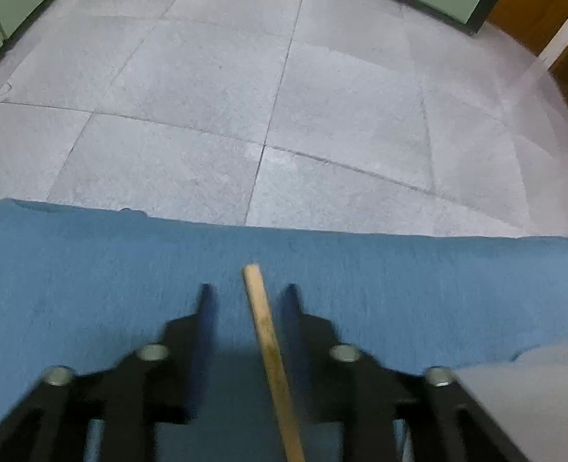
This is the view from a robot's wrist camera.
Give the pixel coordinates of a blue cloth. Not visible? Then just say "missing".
67,292
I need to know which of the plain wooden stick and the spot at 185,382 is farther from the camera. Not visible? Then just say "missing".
plain wooden stick
